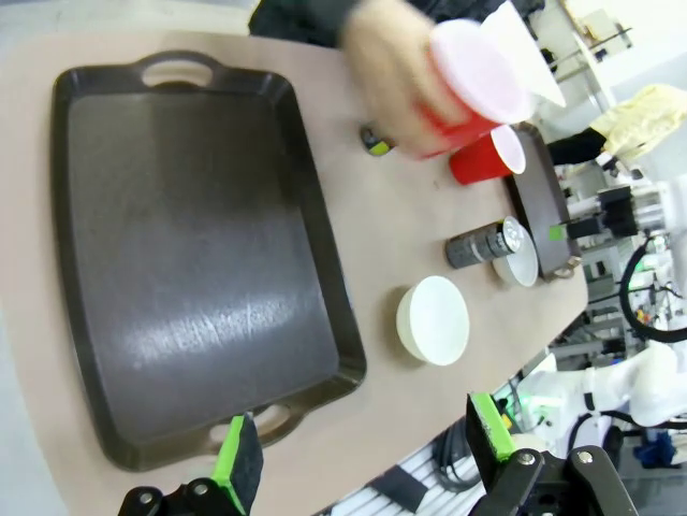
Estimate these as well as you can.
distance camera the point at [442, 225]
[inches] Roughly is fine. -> 24
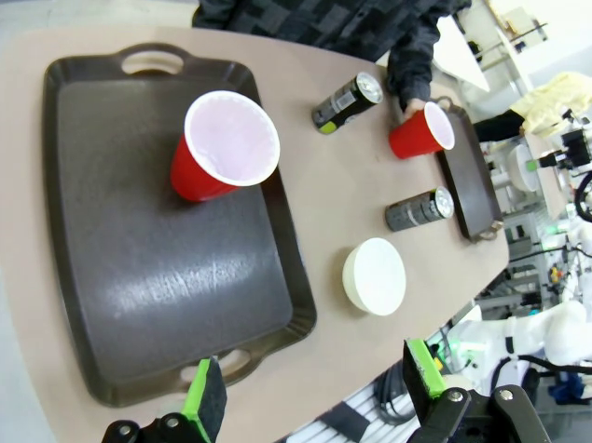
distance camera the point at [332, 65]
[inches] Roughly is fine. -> 25
